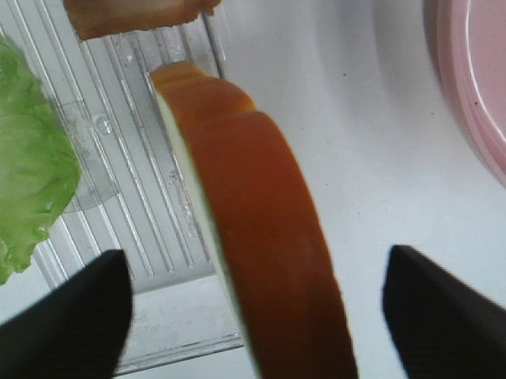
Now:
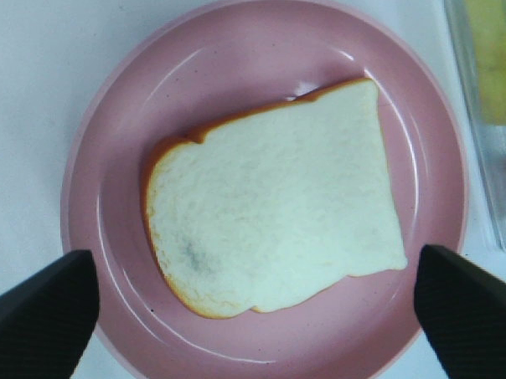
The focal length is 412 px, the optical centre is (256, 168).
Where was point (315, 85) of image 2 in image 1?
out of view
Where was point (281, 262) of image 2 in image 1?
out of view
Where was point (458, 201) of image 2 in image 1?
out of view
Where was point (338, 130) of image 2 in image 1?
out of view
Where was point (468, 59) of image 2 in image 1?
out of view
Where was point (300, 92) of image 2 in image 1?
out of view
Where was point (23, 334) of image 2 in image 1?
on the gripper
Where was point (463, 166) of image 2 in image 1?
out of view
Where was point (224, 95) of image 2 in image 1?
out of view
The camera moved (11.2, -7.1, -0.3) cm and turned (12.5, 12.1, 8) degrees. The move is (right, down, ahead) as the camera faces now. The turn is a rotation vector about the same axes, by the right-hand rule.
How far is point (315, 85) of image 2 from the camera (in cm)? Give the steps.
Match in image 1: out of view, so can't triangulate
Estimated depth ≈ 22.9 cm
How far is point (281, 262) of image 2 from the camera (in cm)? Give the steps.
Match in image 1: out of view, so can't triangulate
Estimated depth ≈ 21.1 cm
